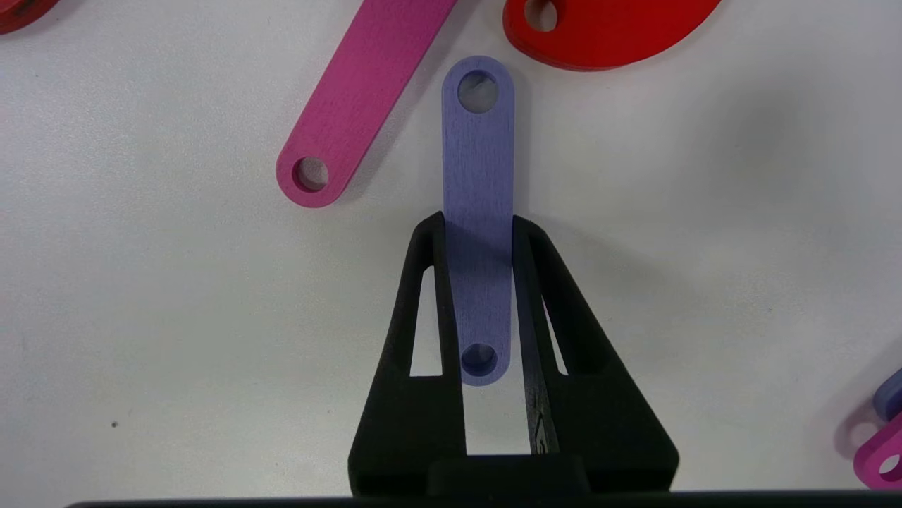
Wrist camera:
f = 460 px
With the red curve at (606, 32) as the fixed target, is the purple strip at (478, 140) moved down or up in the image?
up
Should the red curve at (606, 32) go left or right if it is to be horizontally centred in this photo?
left
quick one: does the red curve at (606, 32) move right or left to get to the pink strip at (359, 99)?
left
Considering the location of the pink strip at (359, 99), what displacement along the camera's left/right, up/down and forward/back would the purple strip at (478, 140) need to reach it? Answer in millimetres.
left by 25 millimeters, then up by 7 millimeters, then back by 6 millimeters
